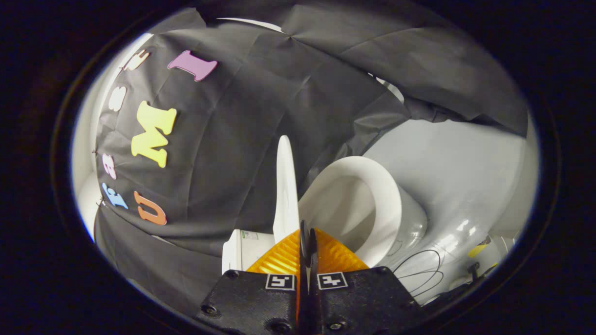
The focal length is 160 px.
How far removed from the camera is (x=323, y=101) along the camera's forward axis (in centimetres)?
88.5

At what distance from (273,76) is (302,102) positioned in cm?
26.0

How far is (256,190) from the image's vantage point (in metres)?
1.051

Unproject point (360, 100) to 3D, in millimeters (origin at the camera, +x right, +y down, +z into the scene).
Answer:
(372, -468, 823)

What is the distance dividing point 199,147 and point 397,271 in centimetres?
123.4

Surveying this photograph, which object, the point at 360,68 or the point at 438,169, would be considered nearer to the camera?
the point at 438,169

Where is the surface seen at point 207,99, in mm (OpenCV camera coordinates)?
(-503, -425, 676)

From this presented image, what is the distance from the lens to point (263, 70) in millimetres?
706

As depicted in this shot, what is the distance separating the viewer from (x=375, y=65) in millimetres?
478

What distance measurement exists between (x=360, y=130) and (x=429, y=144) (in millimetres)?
506

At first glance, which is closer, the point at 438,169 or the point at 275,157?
the point at 438,169

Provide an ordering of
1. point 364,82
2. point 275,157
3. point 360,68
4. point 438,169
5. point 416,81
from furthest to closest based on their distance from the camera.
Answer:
point 275,157, point 364,82, point 360,68, point 438,169, point 416,81

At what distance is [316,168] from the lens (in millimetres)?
1187

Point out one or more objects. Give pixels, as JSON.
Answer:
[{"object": "seat", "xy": [381, 195]}, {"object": "toilet lid", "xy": [285, 185]}]

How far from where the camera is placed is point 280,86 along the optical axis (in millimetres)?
802

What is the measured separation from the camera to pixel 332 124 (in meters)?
1.003

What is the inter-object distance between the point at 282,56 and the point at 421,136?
0.903 m

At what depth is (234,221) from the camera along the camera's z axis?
3.576 feet
